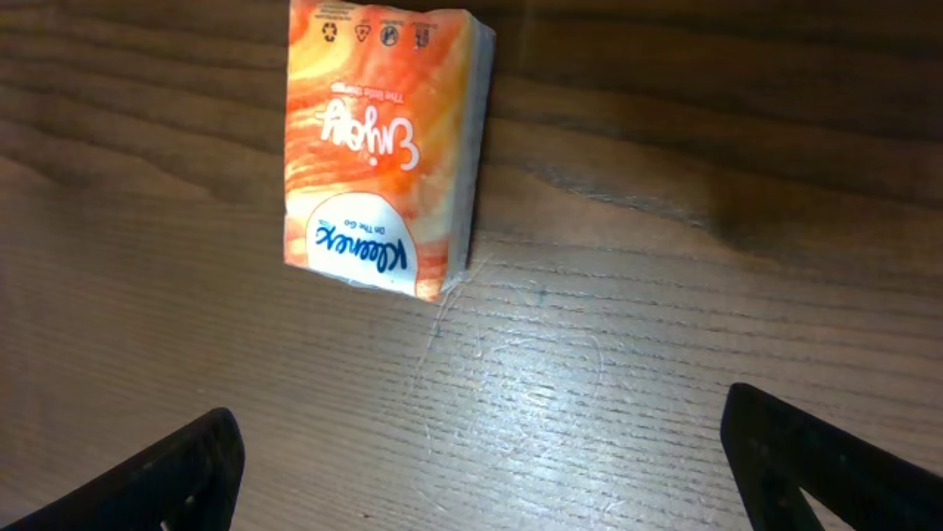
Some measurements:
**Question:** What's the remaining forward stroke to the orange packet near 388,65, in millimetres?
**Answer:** 54

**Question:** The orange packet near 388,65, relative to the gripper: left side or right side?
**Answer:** left

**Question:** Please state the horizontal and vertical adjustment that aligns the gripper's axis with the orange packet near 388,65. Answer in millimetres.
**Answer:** 20 to the left and 67 up

